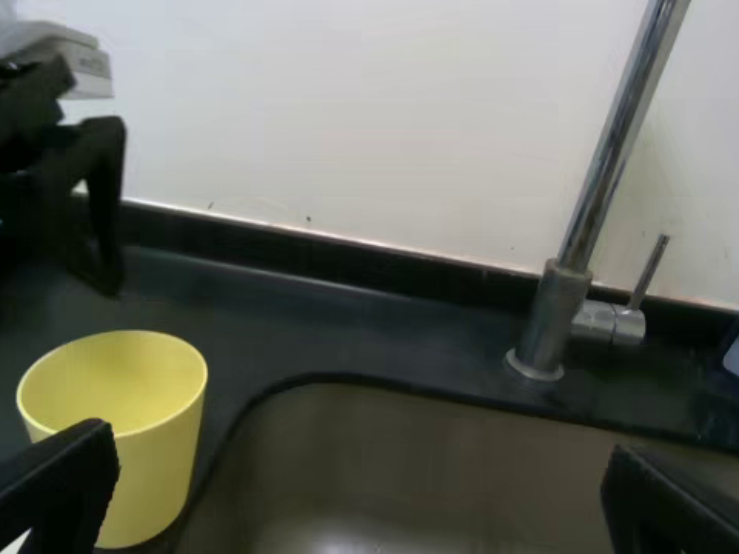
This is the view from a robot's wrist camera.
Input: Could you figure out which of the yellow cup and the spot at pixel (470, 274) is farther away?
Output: the spot at pixel (470, 274)
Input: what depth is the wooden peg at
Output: not in the image
